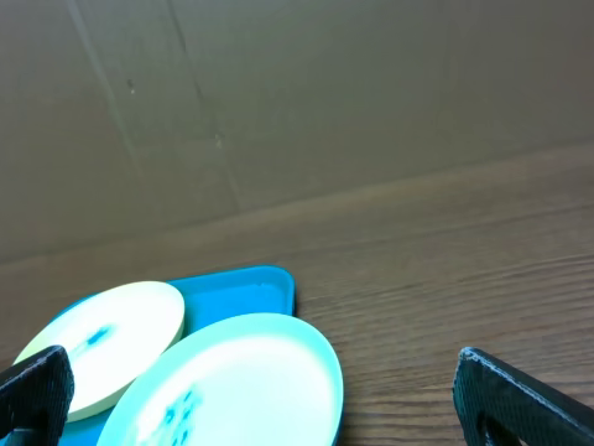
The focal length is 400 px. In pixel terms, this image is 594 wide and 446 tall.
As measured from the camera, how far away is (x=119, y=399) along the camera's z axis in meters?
0.331

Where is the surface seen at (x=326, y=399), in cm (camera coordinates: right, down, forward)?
(1.9, 12.0, 27.5)

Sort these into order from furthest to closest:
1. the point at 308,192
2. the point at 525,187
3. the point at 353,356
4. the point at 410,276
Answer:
the point at 308,192, the point at 525,187, the point at 410,276, the point at 353,356

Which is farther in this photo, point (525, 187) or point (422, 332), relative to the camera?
point (525, 187)

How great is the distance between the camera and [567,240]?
1.294 feet

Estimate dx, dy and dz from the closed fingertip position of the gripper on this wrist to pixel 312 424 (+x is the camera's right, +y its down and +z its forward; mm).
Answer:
(19, 100, 175)

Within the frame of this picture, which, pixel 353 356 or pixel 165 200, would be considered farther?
pixel 165 200

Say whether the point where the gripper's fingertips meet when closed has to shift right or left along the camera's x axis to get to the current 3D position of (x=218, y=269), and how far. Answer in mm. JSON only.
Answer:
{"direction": "left", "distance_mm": 91}

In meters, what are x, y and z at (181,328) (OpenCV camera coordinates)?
(-0.116, 0.106, 0.393)

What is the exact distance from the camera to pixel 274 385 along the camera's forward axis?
307mm

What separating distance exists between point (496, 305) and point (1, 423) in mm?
352

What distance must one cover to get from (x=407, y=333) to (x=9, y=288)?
0.621 metres

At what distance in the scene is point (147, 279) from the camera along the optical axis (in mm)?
524

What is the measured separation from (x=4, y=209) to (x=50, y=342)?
1.299 ft

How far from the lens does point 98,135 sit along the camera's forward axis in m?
0.603

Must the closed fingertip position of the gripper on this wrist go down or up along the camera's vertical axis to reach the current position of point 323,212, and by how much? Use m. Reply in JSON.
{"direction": "up", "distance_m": 0.049}

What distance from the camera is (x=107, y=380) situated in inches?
14.05

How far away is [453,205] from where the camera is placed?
1.650 ft

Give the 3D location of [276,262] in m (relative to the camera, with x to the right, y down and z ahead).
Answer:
(-0.026, 0.047, 0.484)

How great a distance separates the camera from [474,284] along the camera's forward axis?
0.372 m

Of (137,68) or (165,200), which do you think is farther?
(165,200)

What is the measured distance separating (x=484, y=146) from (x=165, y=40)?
0.466m

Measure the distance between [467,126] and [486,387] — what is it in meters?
0.544

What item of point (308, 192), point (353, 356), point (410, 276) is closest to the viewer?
point (353, 356)

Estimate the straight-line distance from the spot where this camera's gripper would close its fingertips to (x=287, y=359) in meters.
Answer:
0.243

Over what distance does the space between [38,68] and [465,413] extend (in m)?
0.685

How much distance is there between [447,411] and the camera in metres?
0.269
